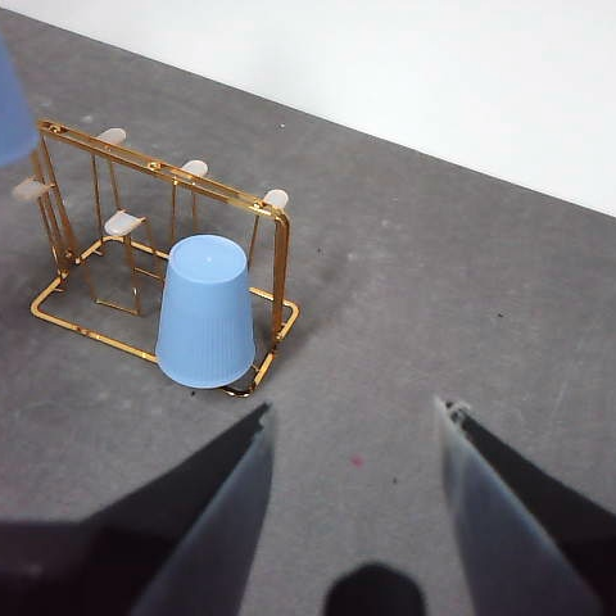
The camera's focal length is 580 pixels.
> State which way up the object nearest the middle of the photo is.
Upside down.
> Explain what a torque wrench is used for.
It tightens bolts and nuts to a specific, set torque.
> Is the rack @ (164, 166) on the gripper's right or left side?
left
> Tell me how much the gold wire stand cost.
I can't tell its price from the photo.
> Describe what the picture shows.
A light blue cup hangs on a gold wire rack on a grey surface, with part of another blue object at the left edge and dark gripper fingers in the foreground.
